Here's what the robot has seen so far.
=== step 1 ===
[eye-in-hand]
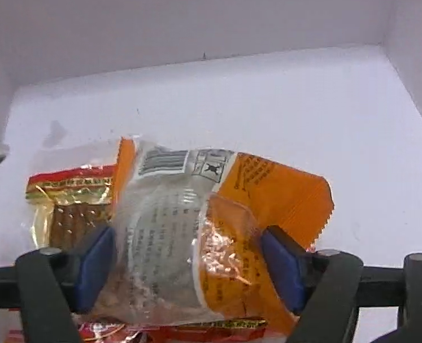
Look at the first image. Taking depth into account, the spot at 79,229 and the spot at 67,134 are 9 centimeters apart.
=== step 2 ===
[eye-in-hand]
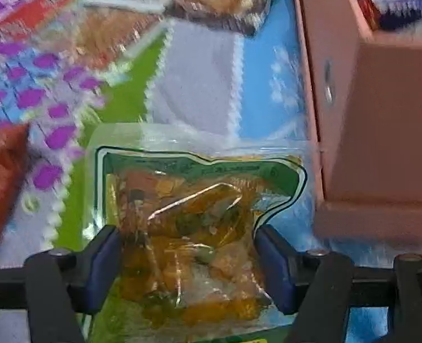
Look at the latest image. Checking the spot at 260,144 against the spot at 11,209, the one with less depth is the spot at 11,209.
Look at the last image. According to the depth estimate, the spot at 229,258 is 14 centimeters from the camera.
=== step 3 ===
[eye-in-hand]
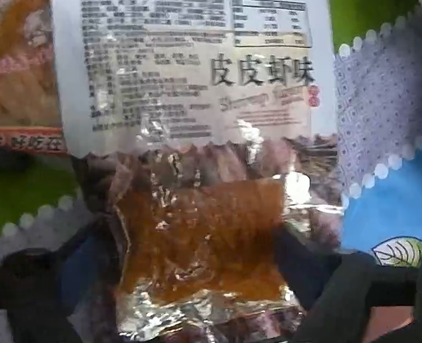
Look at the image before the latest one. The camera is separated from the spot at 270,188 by 15 centimeters.
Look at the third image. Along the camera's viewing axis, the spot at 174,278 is 14 centimeters out.
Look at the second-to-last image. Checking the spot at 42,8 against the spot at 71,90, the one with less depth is the spot at 71,90.
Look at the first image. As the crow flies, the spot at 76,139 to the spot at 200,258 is 20 centimeters.
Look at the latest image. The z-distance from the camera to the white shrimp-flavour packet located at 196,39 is 15 centimeters.
